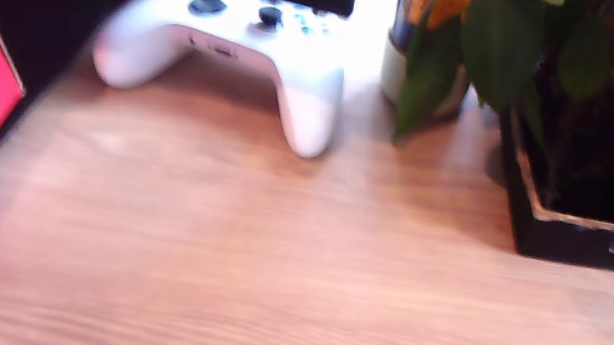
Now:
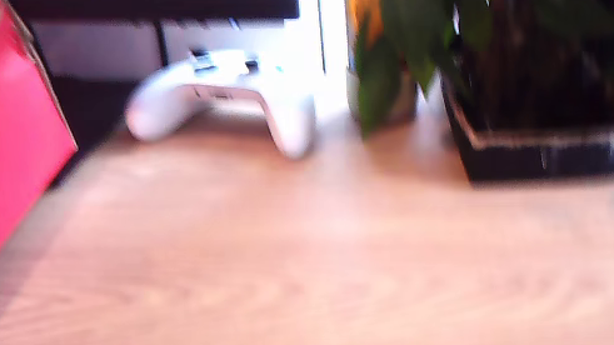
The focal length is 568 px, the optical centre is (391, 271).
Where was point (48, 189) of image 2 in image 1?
out of view
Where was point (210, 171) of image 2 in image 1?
[198, 158]
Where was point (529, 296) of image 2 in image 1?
out of view
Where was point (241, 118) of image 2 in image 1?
[244, 74]
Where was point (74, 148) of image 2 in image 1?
[21, 93]
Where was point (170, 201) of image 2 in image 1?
[142, 203]
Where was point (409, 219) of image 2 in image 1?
[438, 289]
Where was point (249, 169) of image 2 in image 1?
[248, 163]
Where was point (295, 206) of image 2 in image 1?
[301, 241]
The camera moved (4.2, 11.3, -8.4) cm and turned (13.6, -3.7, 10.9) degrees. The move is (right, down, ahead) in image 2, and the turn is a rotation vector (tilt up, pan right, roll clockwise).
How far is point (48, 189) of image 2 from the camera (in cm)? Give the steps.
Match in image 1: out of view, so can't triangulate
Estimated depth ≈ 42.3 cm
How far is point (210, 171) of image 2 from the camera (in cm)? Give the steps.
Match in image 1: (198, 158)
Lens distortion: small
Corrected for the turn = (198, 158) rotated by (-13.6, 3.7, -10.9) degrees = (235, 328)
Disparity in y = 328 − 171 = 157 px
Pixels from centre = 328 − 271 = 57 px
Depth = (focal length × move down − pixels from centre × move ahead) ÷ disparity = (568 × 11.3 − 57 × (-8.4)) ÷ 157 = (6418.4 − (-478.8)) ÷ 157 = 6897.2 ÷ 157 = 43.9 cm
